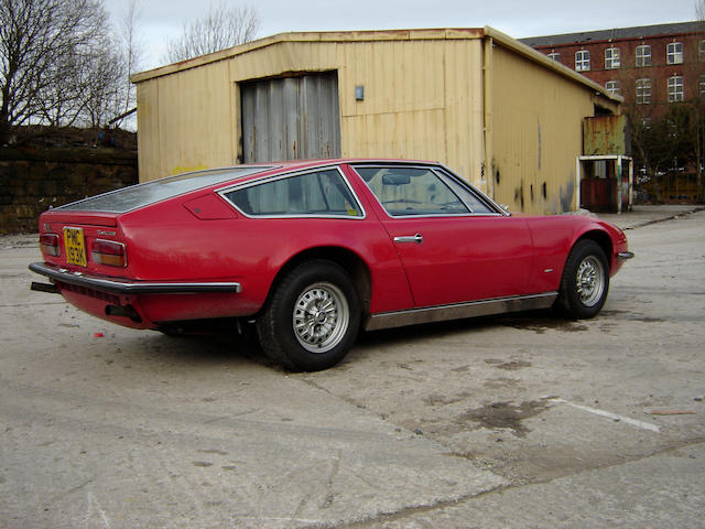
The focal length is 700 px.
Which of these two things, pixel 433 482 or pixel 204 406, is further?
pixel 204 406

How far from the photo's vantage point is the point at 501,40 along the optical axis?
13.6m

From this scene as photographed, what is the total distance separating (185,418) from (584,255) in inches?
141

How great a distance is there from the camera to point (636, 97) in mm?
41219

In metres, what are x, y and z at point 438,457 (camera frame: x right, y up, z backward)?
(0.35, -0.79, -2.86)

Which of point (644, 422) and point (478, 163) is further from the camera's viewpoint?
point (478, 163)

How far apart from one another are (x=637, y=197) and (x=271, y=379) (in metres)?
42.1

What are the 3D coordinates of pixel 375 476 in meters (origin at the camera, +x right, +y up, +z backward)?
(0.09, -0.81, -2.68)

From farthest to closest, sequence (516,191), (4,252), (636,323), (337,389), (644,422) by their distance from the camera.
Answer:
(516,191) → (4,252) → (636,323) → (337,389) → (644,422)

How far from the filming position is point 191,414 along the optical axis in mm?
3438

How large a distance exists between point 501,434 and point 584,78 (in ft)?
63.8

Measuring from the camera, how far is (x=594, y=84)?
21641 millimetres

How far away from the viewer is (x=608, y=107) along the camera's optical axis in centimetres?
2469

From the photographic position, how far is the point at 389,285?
4480 millimetres

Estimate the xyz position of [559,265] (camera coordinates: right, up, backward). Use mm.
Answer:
(1607, -4, -5465)

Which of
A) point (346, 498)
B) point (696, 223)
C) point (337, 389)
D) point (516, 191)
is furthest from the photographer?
point (696, 223)

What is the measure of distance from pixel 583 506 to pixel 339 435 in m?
1.11

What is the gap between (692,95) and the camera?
38625 millimetres

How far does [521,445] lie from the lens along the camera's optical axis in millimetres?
2998

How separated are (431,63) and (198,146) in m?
6.33

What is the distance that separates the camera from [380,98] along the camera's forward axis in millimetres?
14109

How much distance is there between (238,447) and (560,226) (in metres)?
3.44

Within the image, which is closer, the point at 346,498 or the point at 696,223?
the point at 346,498
